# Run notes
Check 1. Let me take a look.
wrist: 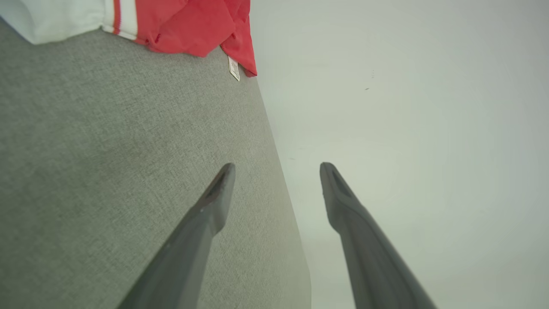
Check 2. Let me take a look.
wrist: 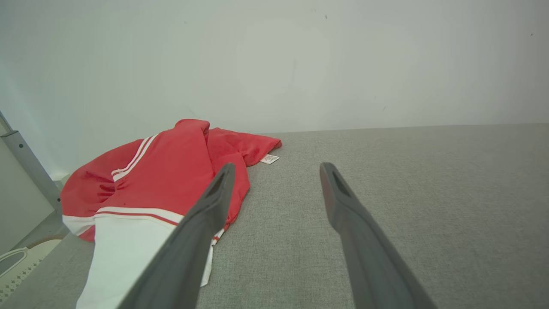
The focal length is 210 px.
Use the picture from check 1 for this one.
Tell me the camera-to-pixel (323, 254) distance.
about 91.4 cm

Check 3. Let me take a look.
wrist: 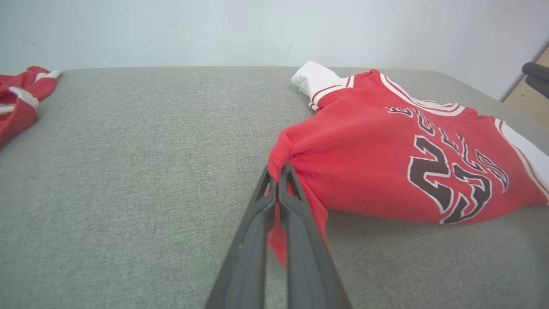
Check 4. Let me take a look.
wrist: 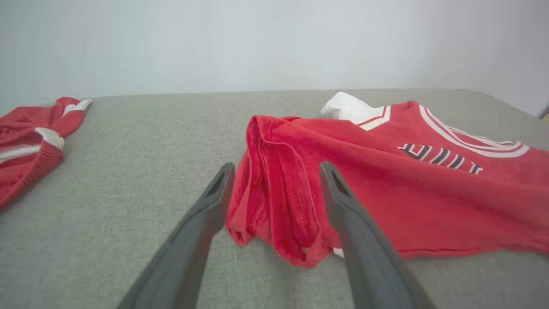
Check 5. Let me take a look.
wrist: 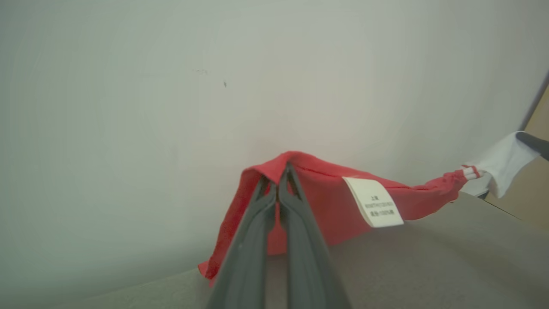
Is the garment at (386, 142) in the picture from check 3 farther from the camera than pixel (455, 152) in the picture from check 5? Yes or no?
no

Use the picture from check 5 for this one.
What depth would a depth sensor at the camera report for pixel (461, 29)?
about 50.6 cm

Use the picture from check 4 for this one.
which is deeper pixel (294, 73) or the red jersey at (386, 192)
pixel (294, 73)

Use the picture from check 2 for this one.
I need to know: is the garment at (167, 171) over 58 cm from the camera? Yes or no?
no

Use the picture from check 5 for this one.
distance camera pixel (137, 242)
about 36.2 cm

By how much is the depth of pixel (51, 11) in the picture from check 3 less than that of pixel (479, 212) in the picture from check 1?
32.9 cm

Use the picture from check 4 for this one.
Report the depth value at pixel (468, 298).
about 14.6 cm

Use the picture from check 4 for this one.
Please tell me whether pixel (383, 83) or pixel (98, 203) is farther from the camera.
pixel (383, 83)

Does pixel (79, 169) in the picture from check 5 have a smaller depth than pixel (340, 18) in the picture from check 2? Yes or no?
yes

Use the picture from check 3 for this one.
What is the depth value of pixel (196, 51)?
about 51.3 cm

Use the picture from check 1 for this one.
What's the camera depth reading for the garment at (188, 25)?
about 18.0 cm

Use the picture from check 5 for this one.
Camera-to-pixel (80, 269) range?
about 33.6 cm

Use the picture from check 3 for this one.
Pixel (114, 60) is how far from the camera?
about 47.0 cm

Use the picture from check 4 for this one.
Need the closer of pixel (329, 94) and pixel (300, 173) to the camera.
pixel (300, 173)

